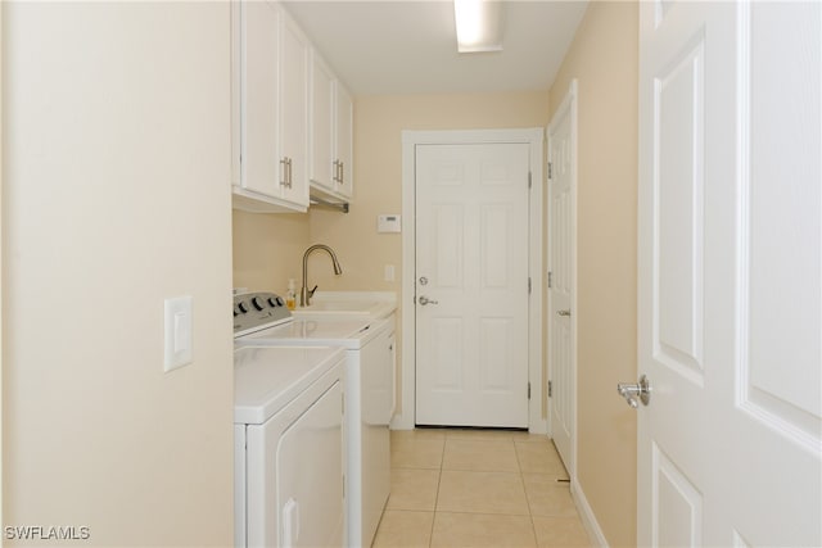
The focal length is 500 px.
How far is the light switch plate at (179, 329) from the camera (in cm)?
80.2
